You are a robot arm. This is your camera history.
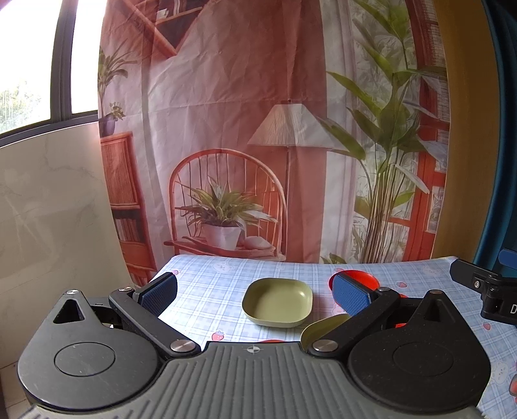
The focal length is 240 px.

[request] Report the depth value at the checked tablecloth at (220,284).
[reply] 58.2 centimetres
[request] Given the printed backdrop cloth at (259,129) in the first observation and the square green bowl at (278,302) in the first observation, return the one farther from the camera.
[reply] the printed backdrop cloth
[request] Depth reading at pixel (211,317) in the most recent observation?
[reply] 47.1 centimetres
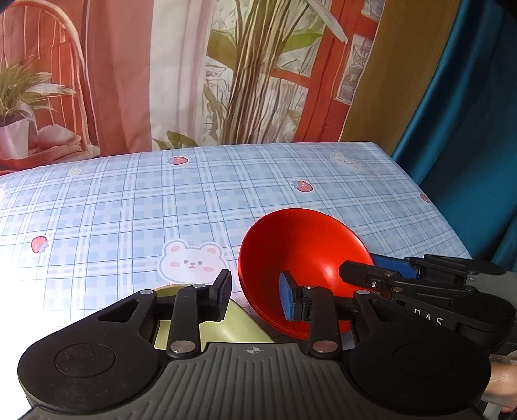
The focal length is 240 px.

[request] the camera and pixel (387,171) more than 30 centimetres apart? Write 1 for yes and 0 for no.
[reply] 1
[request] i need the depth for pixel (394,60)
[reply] 35.7 centimetres
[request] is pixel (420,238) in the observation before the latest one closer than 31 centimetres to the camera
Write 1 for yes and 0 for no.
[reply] 0
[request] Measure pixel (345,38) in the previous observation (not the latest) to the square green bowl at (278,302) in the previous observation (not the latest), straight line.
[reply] 68.2 centimetres
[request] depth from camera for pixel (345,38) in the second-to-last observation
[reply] 47.8 centimetres
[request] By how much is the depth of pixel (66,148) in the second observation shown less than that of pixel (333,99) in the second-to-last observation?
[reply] 20.9 centimetres
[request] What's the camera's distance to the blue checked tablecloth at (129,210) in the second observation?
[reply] 24.7 centimetres
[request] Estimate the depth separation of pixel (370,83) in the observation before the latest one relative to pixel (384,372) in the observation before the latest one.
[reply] 46.9 centimetres
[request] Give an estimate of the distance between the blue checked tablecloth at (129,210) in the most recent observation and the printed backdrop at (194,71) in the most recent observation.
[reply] 24.3 centimetres
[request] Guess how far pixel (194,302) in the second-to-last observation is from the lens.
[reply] 51.5 centimetres
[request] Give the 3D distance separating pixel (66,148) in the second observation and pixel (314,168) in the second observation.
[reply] 45.5 centimetres
